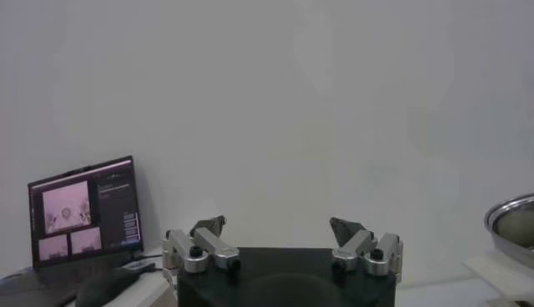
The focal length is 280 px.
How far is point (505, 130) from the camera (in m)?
0.576
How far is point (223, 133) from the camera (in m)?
0.681
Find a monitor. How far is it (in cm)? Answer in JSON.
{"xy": [84, 208], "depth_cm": 71.0}
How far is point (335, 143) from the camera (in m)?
0.637
